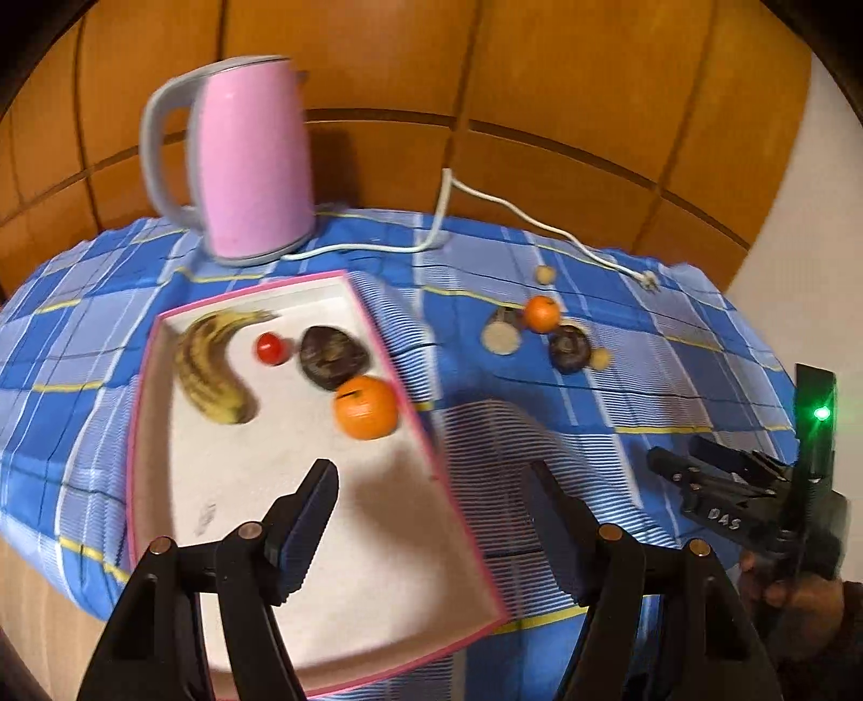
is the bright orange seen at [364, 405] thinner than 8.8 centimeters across Yes
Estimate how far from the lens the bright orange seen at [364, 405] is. Approximately 18.8 centimeters
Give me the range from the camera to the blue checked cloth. Approximately 33.8 centimeters
